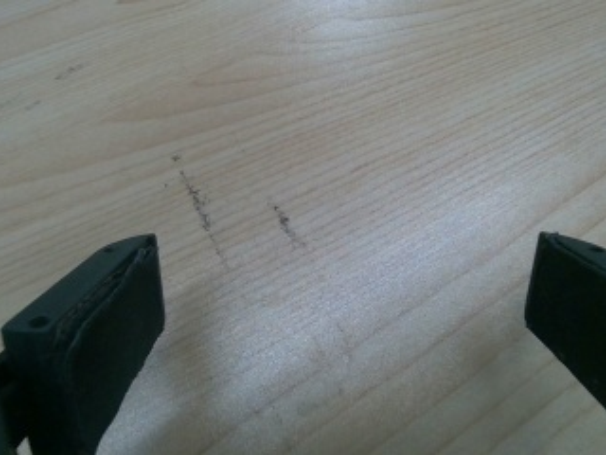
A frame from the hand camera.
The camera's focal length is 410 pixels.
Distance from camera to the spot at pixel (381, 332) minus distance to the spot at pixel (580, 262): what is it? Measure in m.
The spot at pixel (381, 332) sits 0.033 meters further back.
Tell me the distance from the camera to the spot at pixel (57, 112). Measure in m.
About 0.141 meters from the camera.
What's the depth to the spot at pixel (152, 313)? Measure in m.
0.086 meters.
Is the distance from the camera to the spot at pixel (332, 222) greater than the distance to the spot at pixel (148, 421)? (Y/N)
Y.
